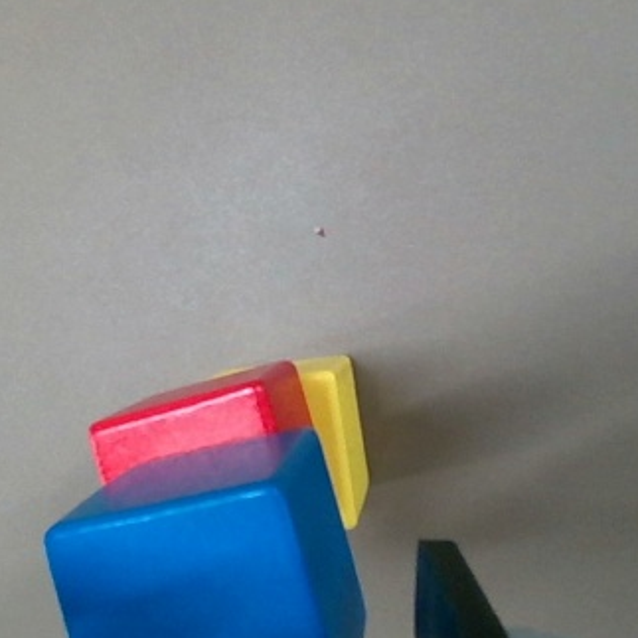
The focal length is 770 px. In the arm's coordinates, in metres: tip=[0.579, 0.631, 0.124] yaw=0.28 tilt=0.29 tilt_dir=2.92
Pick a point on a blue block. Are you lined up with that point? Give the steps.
Blue block: pixel (208, 583)
Going straight down, the gripper lands at: (199, 559)
Offset right in the picture ≈ 0.008 m
Offset up in the picture ≈ 0.004 m
Picture right, in the arm's axes = (cos(yaw), sin(yaw)) = (cos(0.28), sin(0.28)) = (0.961, 0.276)
Picture up, in the arm's axes = (-sin(yaw), cos(yaw)) = (-0.276, 0.961)
Move = offset right × picture right + offset up × picture up = 0.008 × (0.961, 0.276) + 0.004 × (-0.276, 0.961) = (0.007, 0.006) m
New position = tip + move = (0.579, 0.631) + (0.007, 0.006) = (0.586, 0.637) m
Length of the move = √(0.007² + 0.006²) = 0.009 m
Lined up (within 0.02 m)? 0.009 < 0.02, so yes
